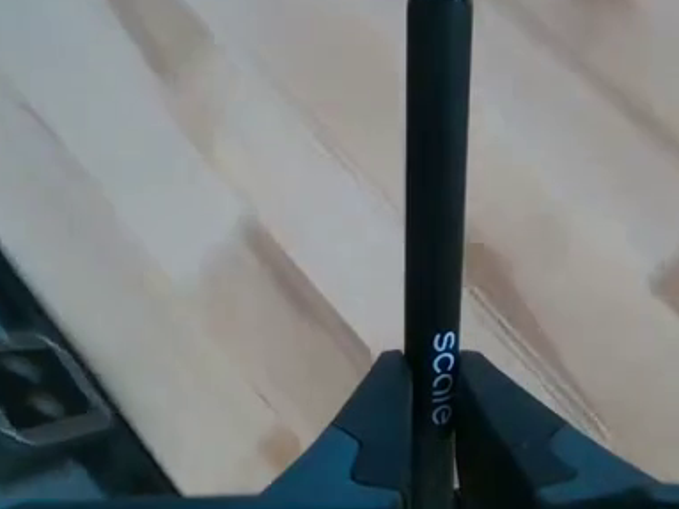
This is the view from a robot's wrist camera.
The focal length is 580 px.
measured depth of the black pen near [437, 171] = 90 mm.
measured depth of point [309, 2] = 234 mm.
measured depth of point [545, 204] = 200 mm.
measured depth of the barrel near [437, 366] = 95 mm.
measured depth of point [633, 208] = 192 mm.
